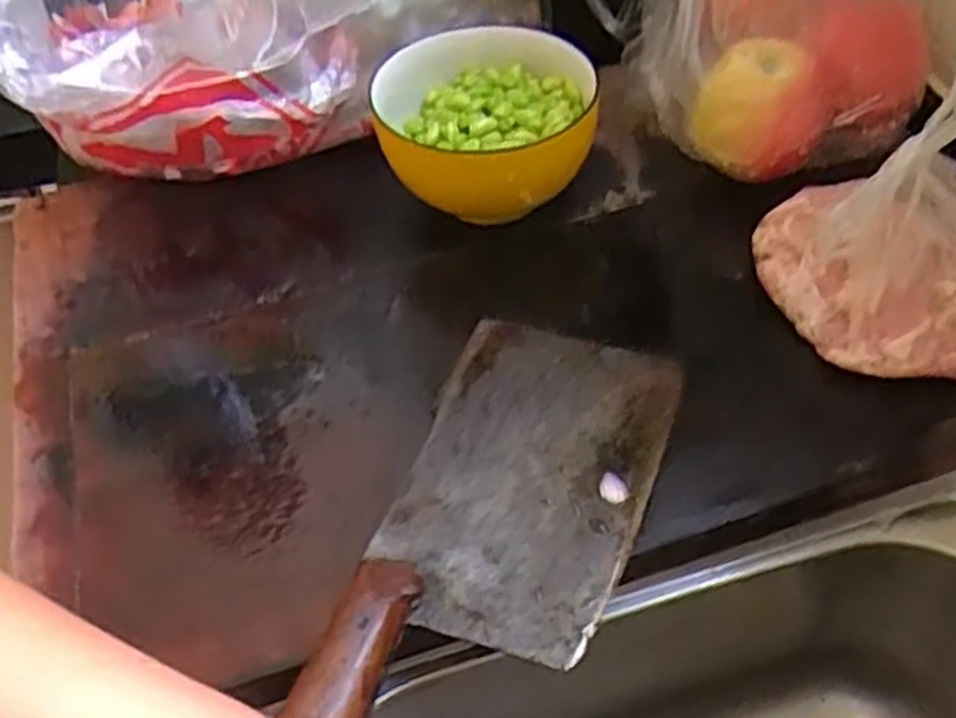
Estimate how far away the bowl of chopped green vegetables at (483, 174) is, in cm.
54.4
